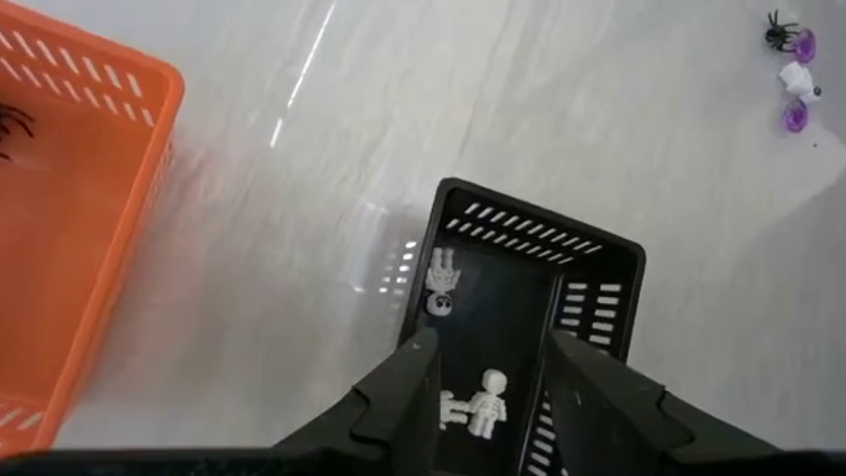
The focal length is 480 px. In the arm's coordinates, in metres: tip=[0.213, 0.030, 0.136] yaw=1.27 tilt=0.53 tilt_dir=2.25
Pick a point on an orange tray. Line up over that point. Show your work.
Orange tray: pixel (68, 220)
Spot straight below the gripper: (385, 327)
Error right in the image ≈ -0.139 m
Error up in the image ≈ 0.048 m
Image right, in the arm's axes = (cos(yaw), sin(yaw)) = (cos(1.27), sin(1.27)) = (0.296, 0.955)
Image up, in the arm's axes = (-sin(yaw), cos(yaw)) = (-0.955, 0.296)
Move = error right * image right + error up * image up = -0.139 * (0.296, 0.955) + 0.048 * (-0.955, 0.296) = (-0.087, -0.119) m
New position = tip + move = (0.213, 0.030) + (-0.087, -0.119) = (0.126, -0.089) m
Length of the move = sqrt((-0.087)^2 + (-0.119)^2) = 0.147 m
Already lined up (within 0.02 m)? 0.147 >= 0.02, so no
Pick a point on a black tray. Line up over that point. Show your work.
Black tray: pixel (594, 299)
Spot straight below the gripper: (385, 327)
Error right in the image ≈ 0.106 m
Error up in the image ≈ 0.015 m
Image right, in the arm's axes = (cos(yaw), sin(yaw)) = (cos(1.27), sin(1.27)) = (0.296, 0.955)
Image up, in the arm's axes = (-sin(yaw), cos(yaw)) = (-0.955, 0.296)
Move = error right * image right + error up * image up = 0.106 * (0.296, 0.955) + 0.015 * (-0.955, 0.296) = (0.017, 0.106) m
New position = tip + move = (0.213, 0.030) + (0.017, 0.106) = (0.230, 0.136) m
Length of the move = sqrt(0.017^2 + 0.106^2) = 0.107 m
Already lined up (within 0.02 m)? 0.107 >= 0.02, so no
